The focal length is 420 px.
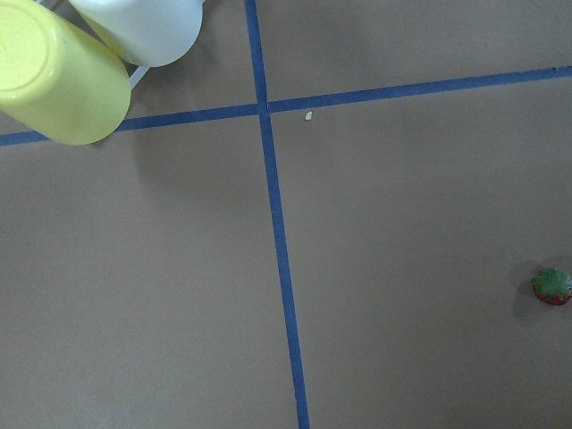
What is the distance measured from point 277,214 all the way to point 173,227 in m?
0.09

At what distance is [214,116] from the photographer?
0.36 m

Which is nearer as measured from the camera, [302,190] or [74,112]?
[74,112]

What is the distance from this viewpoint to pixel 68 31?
219mm

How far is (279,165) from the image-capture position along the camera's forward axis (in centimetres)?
36.7

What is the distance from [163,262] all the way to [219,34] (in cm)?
20.6

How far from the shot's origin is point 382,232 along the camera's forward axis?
1.217 ft

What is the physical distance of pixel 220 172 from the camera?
0.37 meters

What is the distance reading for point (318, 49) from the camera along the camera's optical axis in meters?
0.37

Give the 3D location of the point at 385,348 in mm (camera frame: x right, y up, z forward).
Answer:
(89, -118, 373)

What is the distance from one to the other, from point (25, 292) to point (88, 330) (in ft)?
0.21

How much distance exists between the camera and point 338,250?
0.37m

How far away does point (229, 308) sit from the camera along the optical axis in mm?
369

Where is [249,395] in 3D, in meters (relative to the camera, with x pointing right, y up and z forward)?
(-0.033, -0.160, 0.371)

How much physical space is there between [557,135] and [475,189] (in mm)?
89

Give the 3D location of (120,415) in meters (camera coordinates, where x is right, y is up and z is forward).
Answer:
(-0.148, -0.176, 0.369)

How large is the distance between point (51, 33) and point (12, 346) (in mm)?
288

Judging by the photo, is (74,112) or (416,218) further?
(416,218)

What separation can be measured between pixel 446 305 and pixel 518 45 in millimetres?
242

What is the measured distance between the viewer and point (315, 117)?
1.205 feet
